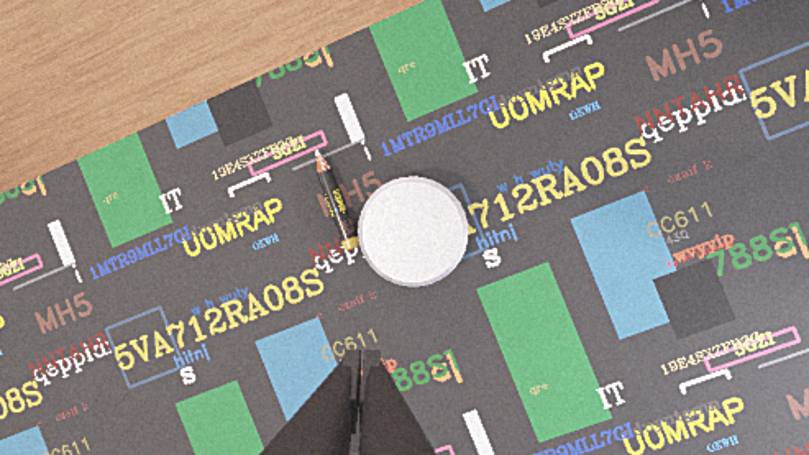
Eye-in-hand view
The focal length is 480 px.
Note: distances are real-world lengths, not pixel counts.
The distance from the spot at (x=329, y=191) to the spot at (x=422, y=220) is 3.3 inches.
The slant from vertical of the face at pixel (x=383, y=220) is 90°.
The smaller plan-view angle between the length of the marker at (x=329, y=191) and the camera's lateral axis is 70°.
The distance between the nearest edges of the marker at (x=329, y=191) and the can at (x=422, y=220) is 0.2 inches.
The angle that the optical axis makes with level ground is 83°.
